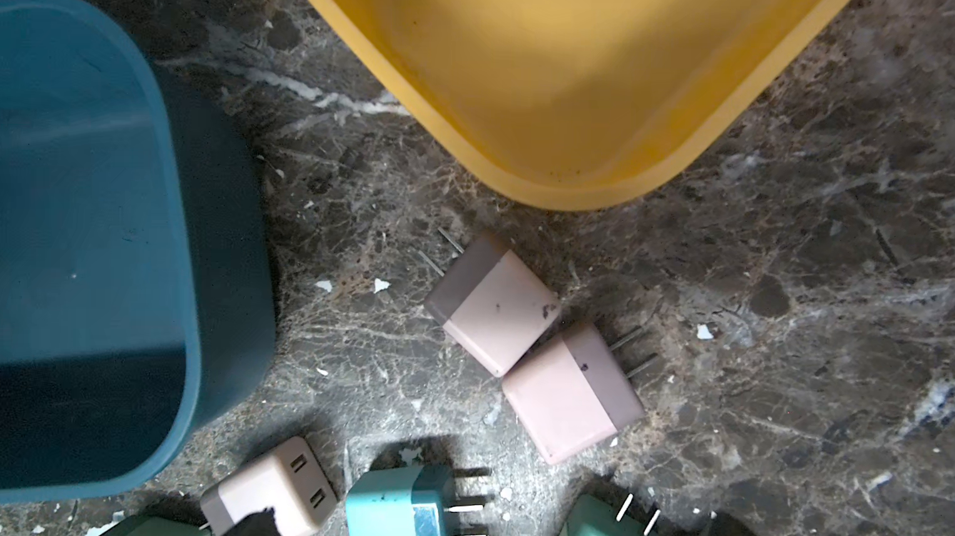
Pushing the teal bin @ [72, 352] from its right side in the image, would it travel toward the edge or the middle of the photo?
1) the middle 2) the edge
2
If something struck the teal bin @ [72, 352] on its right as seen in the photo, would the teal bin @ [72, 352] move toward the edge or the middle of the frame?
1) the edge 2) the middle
1
